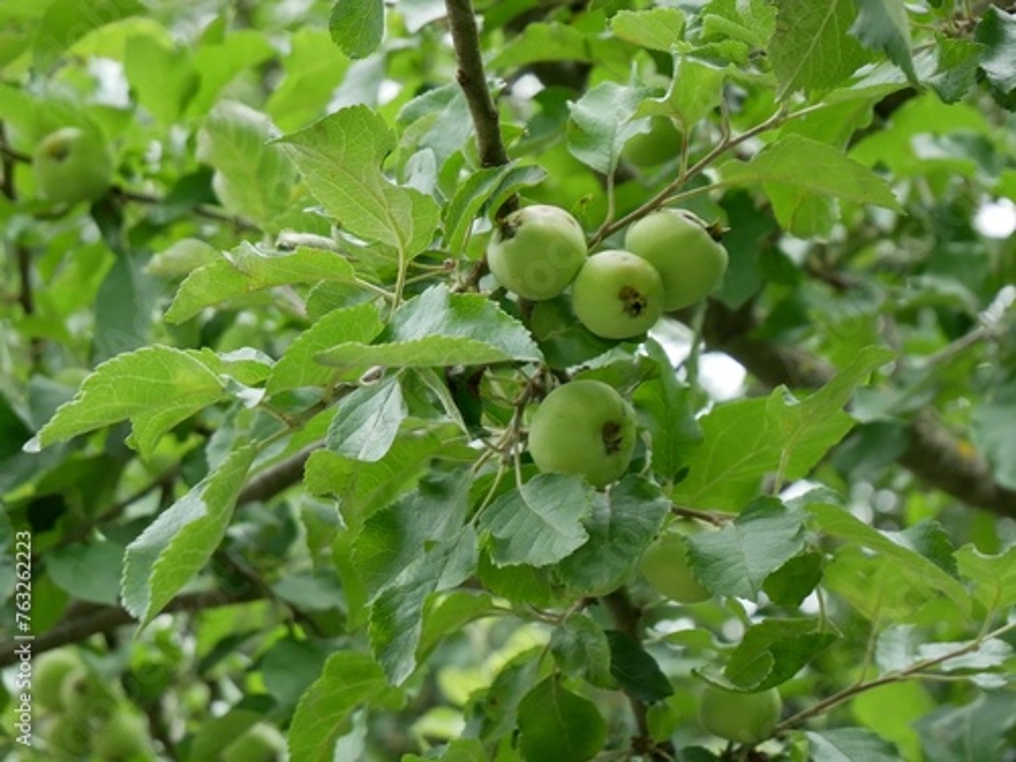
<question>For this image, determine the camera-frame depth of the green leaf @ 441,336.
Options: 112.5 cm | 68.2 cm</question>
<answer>68.2 cm</answer>
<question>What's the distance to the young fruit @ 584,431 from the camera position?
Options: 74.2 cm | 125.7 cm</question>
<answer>74.2 cm</answer>
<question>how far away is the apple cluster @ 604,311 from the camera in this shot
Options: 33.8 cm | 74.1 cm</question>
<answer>74.1 cm</answer>
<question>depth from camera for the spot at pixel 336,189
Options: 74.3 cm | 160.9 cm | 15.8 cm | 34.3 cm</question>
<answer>74.3 cm</answer>
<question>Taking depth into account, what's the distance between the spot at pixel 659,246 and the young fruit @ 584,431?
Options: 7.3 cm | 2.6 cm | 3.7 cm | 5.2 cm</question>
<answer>7.3 cm</answer>
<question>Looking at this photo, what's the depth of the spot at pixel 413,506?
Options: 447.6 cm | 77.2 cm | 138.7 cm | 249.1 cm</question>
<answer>77.2 cm</answer>
